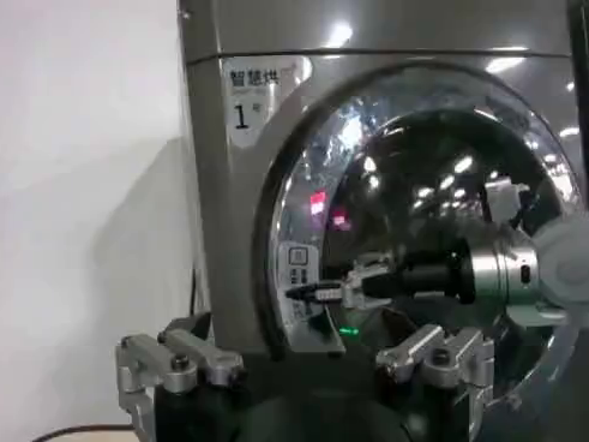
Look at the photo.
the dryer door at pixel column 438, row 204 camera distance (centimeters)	60.3
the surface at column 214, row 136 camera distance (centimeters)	52.5
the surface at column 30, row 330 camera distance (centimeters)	108.0
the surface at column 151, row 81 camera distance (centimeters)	125.5
